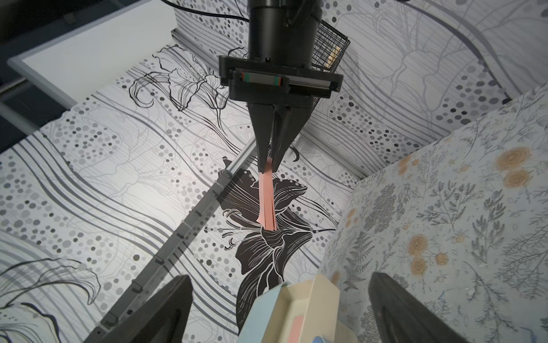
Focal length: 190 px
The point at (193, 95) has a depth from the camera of 0.741 meters.
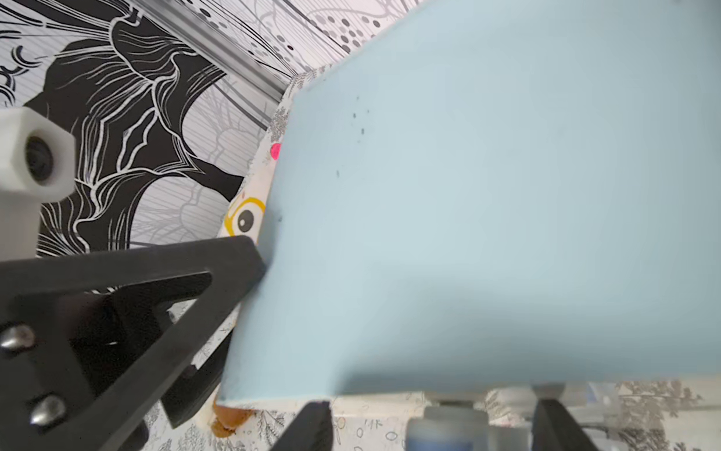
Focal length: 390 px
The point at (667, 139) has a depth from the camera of 0.065 meters.
